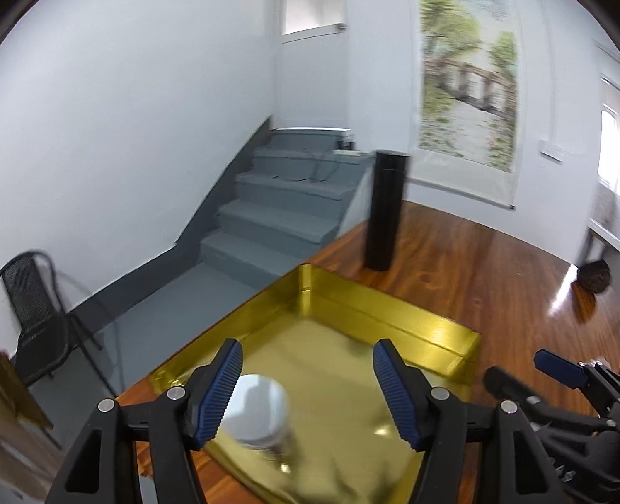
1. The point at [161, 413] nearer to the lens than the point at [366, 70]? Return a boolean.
true
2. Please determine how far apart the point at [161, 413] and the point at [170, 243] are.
Looks like 1.77 m.
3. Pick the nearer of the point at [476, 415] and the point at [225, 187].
the point at [476, 415]
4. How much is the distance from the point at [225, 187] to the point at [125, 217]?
roughly 0.83 m
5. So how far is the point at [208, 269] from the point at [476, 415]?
Around 1.92 m, point to point.
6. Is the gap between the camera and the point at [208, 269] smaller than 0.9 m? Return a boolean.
false
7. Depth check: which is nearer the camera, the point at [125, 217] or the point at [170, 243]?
The point at [125, 217] is nearer.
